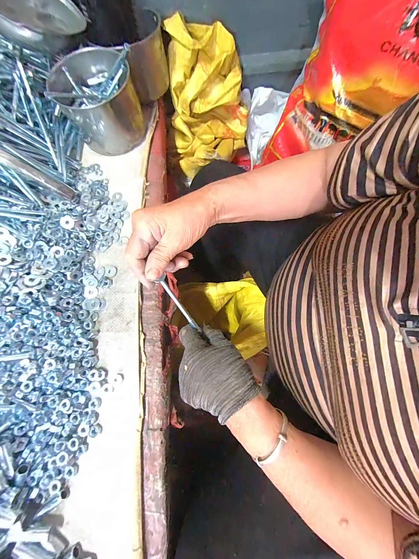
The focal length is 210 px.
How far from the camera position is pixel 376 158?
0.698ft

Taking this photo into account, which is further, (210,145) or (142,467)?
(210,145)

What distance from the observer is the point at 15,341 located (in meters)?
0.285

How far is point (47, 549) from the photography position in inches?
9.24

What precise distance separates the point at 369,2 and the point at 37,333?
65.9cm

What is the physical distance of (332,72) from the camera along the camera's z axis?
339mm

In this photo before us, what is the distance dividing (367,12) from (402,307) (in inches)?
16.79

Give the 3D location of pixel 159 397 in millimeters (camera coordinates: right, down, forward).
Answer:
(-69, 163, 291)

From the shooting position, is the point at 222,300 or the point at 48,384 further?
the point at 222,300

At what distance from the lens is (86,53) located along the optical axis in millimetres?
347

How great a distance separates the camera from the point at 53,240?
1.070ft

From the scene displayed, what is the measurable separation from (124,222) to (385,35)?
0.461 metres

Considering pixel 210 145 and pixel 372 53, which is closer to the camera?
pixel 372 53

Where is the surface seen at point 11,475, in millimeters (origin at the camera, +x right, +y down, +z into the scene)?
(-231, 228, 245)

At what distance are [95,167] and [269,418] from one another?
1.627ft

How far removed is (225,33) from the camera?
394 millimetres

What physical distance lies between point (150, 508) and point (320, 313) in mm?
307

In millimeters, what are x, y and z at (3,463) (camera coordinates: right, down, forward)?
(-241, 215, 246)

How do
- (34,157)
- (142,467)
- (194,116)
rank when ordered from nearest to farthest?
(142,467), (34,157), (194,116)

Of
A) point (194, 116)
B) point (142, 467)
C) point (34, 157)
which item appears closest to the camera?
point (142, 467)

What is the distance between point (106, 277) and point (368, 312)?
344mm

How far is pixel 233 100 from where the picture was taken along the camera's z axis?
45.7 cm

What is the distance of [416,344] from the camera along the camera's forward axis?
160 millimetres
